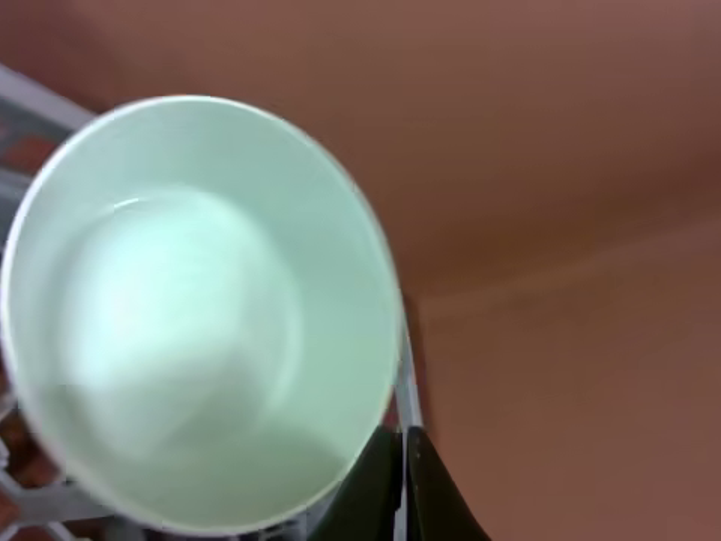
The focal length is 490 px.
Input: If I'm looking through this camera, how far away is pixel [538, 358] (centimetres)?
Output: 49.4 centimetres
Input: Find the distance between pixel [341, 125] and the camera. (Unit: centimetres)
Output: 28.1 centimetres
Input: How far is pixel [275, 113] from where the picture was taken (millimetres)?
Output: 265 millimetres
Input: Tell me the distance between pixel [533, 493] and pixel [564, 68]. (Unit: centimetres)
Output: 39.1 centimetres
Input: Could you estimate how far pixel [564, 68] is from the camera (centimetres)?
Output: 25.7 centimetres
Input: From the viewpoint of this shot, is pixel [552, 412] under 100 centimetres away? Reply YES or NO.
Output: YES
